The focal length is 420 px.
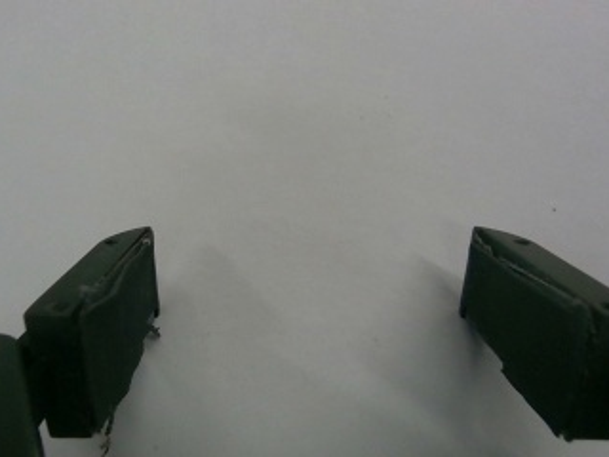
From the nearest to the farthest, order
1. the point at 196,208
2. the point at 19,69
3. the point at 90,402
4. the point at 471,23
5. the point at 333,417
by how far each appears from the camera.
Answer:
the point at 90,402, the point at 333,417, the point at 196,208, the point at 19,69, the point at 471,23

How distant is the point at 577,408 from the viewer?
0.211 ft

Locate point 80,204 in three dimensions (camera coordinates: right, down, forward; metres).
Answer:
(-0.065, -0.007, 0.115)

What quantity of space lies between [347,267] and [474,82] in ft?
0.285

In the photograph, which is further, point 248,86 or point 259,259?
point 248,86

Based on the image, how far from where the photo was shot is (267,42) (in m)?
0.154

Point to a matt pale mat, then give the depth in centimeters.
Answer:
(273,115), 13.6 centimeters

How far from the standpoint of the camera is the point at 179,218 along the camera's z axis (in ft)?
0.378

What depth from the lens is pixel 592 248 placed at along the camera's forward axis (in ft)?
0.392

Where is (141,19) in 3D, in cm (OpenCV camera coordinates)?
(-6.4, -8.2, 15.7)

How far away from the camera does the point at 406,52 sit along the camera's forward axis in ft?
0.510

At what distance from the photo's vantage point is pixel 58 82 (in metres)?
0.138

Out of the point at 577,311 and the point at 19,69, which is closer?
the point at 577,311

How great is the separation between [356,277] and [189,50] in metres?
0.105

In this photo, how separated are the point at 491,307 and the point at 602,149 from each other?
0.294 feet

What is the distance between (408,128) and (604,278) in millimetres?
68

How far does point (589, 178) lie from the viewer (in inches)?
5.18

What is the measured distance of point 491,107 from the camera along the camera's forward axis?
144mm
